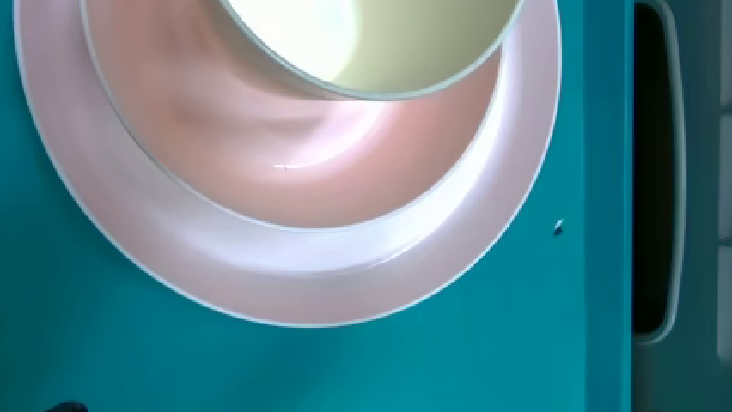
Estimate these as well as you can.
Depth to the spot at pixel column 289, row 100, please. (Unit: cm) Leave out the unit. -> 20.4
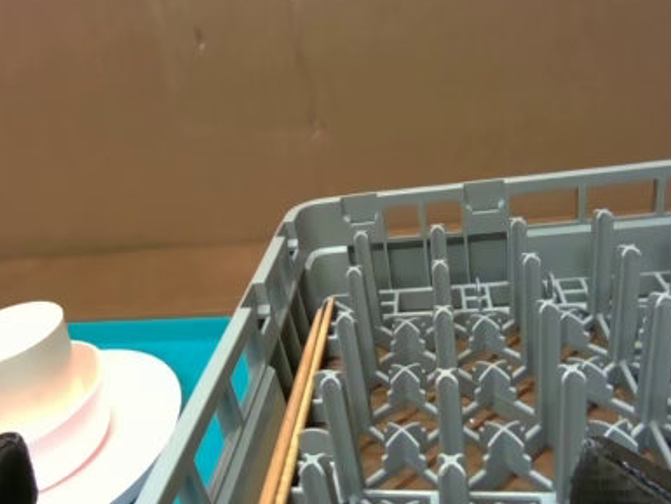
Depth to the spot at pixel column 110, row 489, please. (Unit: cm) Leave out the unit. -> 32.4
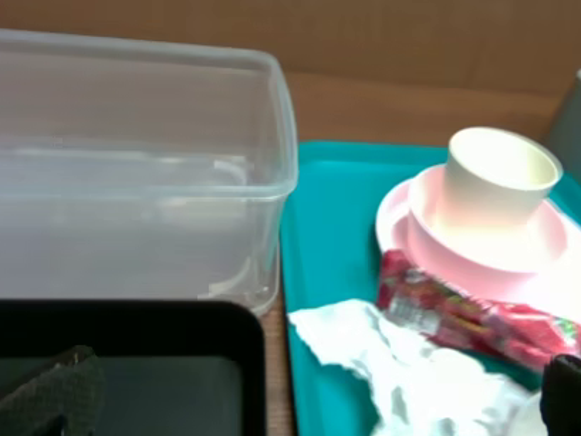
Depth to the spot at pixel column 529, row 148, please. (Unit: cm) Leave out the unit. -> 32.2
